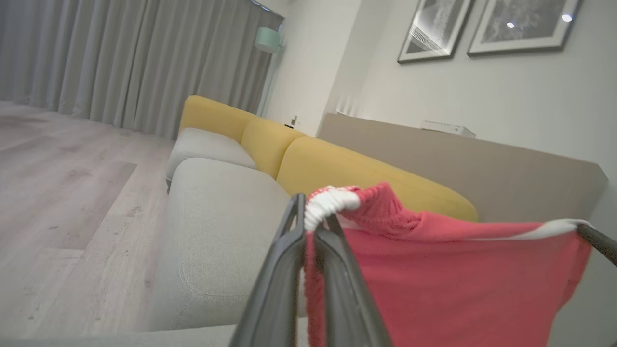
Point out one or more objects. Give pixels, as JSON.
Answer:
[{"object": "garment", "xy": [434, 284]}]

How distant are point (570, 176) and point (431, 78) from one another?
3.348ft

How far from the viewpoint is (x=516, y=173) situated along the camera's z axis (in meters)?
0.75

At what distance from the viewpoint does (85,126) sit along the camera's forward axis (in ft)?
7.85

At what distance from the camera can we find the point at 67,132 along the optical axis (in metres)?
2.03

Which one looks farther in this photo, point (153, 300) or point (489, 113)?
point (489, 113)

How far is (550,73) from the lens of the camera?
92.5 cm

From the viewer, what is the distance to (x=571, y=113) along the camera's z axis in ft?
2.79

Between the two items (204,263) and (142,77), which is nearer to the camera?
(204,263)

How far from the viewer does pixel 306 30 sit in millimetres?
2541

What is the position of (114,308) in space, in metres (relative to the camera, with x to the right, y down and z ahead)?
(-0.616, 0.398, 0.716)

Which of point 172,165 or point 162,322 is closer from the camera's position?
point 162,322

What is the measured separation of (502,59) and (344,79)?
1041 mm

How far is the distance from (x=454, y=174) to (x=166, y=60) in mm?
3414

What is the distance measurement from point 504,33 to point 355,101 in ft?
3.47

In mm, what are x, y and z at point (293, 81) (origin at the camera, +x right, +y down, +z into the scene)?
(-168, -1126, 2580)

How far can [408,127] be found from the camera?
119.2 centimetres

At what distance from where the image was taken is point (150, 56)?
2792 mm
